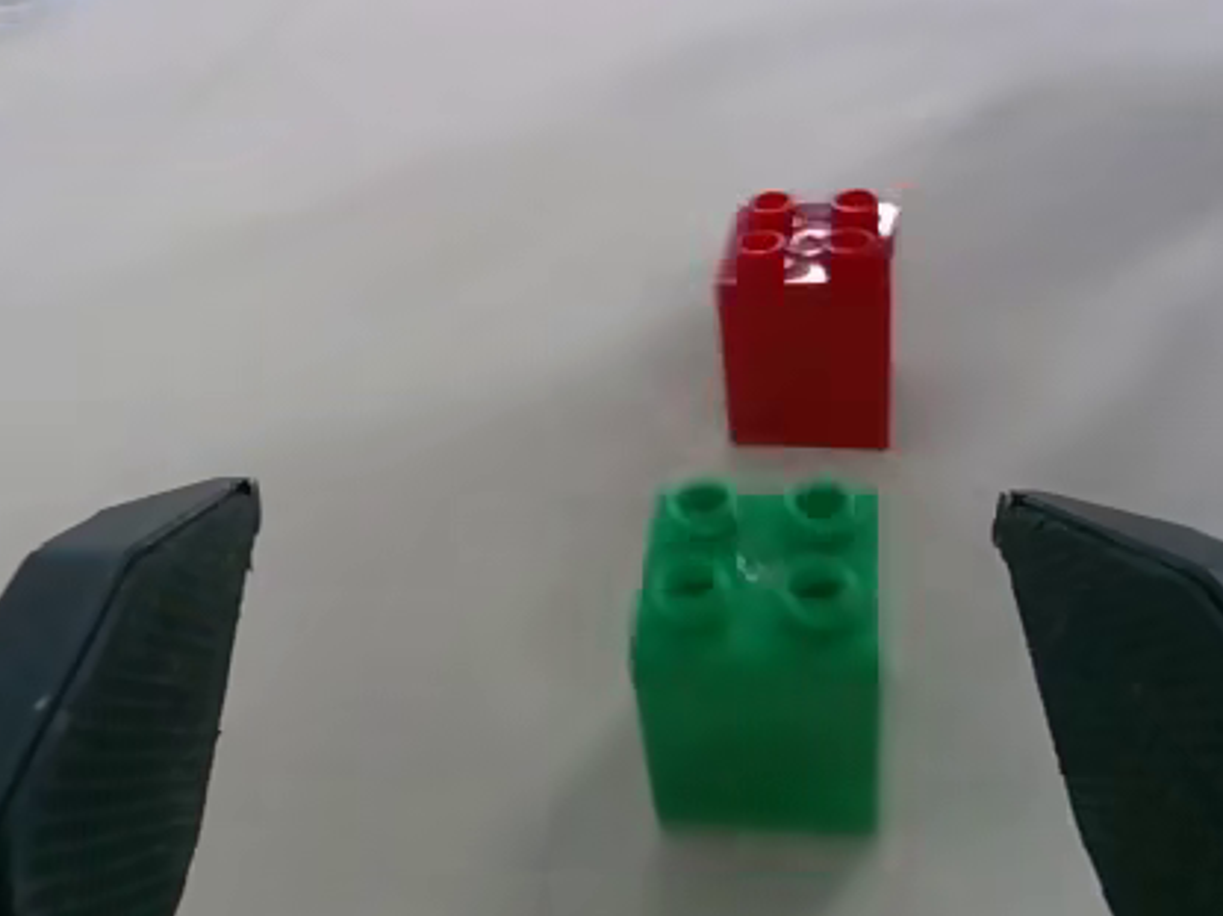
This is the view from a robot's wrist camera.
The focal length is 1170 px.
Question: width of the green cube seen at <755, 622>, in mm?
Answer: I'd put it at 31 mm.

